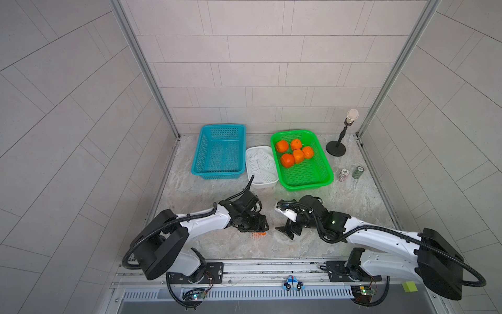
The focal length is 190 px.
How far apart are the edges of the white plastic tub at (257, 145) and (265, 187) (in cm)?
23.6
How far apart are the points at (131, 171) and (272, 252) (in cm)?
69.2
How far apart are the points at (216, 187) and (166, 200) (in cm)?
23.7
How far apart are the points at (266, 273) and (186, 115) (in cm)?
91.8
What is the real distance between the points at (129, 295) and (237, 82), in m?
0.984
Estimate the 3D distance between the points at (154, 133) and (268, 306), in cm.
91.9
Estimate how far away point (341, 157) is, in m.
1.112
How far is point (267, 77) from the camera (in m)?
0.968
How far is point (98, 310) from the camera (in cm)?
66.3
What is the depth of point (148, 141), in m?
0.959
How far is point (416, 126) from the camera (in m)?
0.841
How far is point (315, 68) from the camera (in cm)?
94.1
